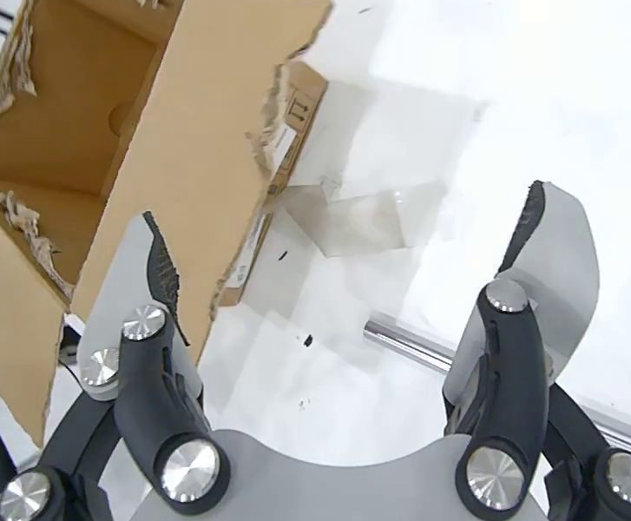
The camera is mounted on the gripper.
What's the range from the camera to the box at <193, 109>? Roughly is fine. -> 25 cm.
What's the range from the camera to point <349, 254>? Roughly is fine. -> 36 cm.
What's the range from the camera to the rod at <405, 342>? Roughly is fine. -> 32 cm.
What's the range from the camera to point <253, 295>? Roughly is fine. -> 43 cm.
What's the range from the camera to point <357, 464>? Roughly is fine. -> 35 cm.
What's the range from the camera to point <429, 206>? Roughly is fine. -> 32 cm.
